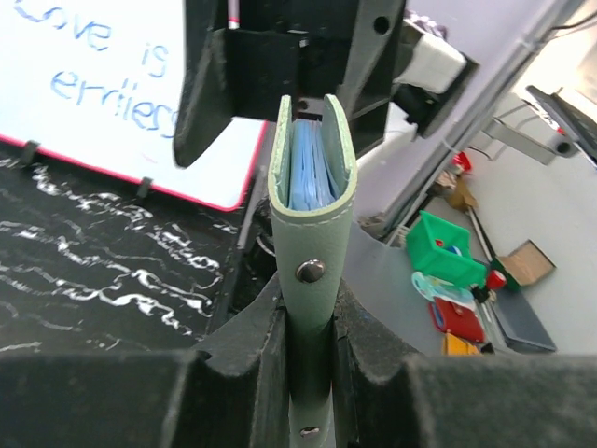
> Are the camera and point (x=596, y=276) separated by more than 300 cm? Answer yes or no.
No.
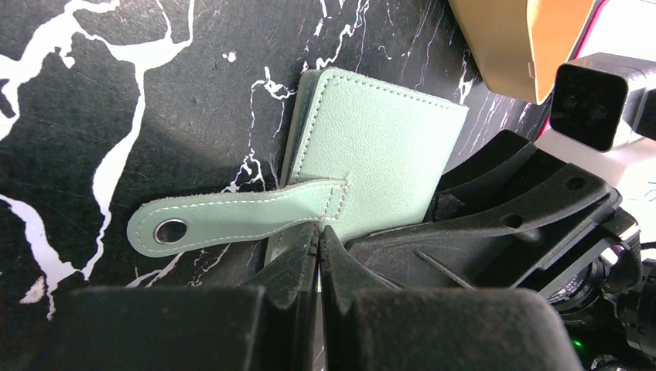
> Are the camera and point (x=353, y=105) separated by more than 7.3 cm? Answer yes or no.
Yes.
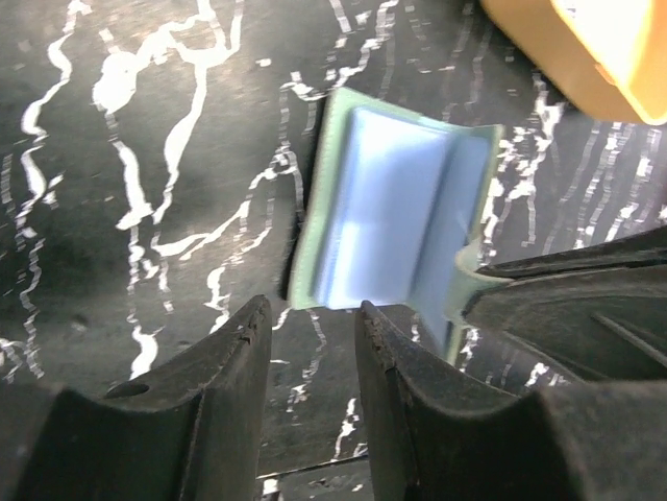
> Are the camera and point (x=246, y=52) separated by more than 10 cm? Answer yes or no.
Yes.
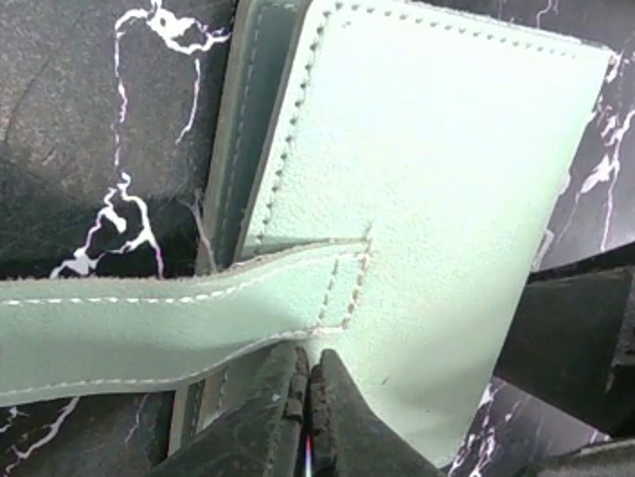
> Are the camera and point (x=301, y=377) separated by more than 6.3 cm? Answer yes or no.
Yes.
